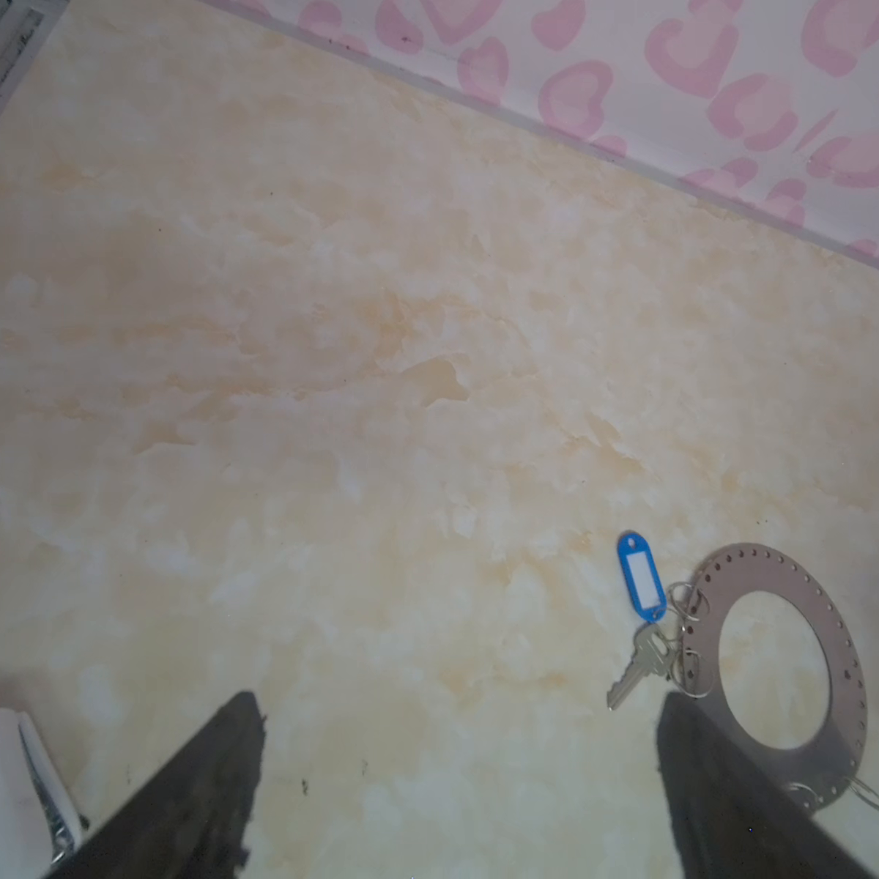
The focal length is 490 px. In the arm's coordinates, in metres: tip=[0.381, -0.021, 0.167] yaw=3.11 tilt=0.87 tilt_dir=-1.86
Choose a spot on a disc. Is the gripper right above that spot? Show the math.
Disc: pixel (849, 686)
Spot straight below the gripper: (354, 674)
Gap right in the image ≈ 0.314 m
Gap up in the image ≈ -0.014 m
Image right, in the arm's axes = (cos(yaw), sin(yaw)) = (cos(3.11), sin(3.11)) = (-1.000, 0.032)
Image up, in the arm's axes = (-sin(yaw), cos(yaw)) = (-0.032, -1.000)
Move = gap right × image right + gap up × image up = 0.314 × (-1.000, 0.032) + (-0.014) × (-0.032, -1.000) = (-0.314, 0.024) m
Goal = tip + move = (0.381, -0.021) + (-0.314, 0.024) = (0.067, 0.003) m
Length of the move = √((-0.314)² + 0.024²) = 0.315 m
Lined up (within 0.02 m)? 0.315 ≥ 0.02, so no
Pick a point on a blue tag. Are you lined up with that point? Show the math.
Blue tag: pixel (640, 573)
Spot straight below the gripper: (354, 674)
Gap right in the image ≈ 0.165 m
Gap up in the image ≈ 0.048 m
Image right, in the arm's axes = (cos(yaw), sin(yaw)) = (cos(3.11), sin(3.11)) = (-1.000, 0.032)
Image up, in the arm's axes = (-sin(yaw), cos(yaw)) = (-0.032, -1.000)
Move = gap right × image right + gap up × image up = 0.165 × (-1.000, 0.032) + 0.048 × (-0.032, -1.000) = (-0.167, -0.043) m
Goal = tip + move = (0.381, -0.021) + (-0.167, -0.043) = (0.214, -0.064) m
Length of the move = √((-0.167)² + (-0.043)²) = 0.172 m
Lined up (within 0.02 m)? 0.172 ≥ 0.02, so no
